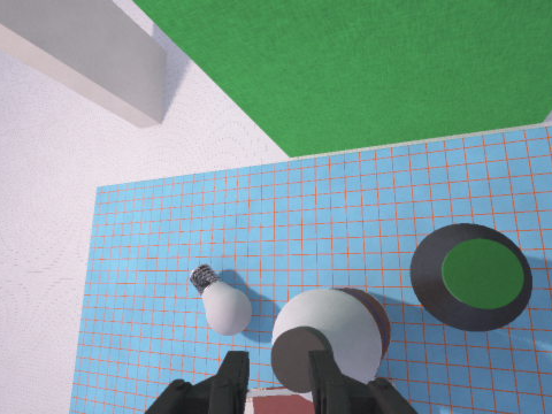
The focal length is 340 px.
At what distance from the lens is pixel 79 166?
1.771 metres

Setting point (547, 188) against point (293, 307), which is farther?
point (547, 188)

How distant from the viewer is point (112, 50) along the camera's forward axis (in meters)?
1.365

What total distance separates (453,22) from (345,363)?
2.248ft

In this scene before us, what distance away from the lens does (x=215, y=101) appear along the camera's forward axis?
4.983 ft

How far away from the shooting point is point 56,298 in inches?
64.50

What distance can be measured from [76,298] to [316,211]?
1636 millimetres

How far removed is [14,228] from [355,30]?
2059 millimetres

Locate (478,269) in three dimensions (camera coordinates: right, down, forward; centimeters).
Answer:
(8.9, 2.7, 15.1)

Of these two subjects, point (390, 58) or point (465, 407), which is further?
point (390, 58)

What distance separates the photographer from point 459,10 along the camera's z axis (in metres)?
0.612

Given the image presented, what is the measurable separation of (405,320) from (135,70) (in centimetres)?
154.4

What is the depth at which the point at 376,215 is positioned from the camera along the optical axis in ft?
1.070

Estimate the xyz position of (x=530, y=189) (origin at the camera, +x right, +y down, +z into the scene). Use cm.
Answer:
(20.9, -1.5, 28.5)

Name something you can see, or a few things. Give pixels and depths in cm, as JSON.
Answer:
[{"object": "bulb", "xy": [221, 301], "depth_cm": 32.1}, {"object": "bottle", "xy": [338, 330], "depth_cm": 19.2}]

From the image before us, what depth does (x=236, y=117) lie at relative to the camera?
4.786 ft

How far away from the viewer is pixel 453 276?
154mm

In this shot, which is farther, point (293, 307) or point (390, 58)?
point (390, 58)
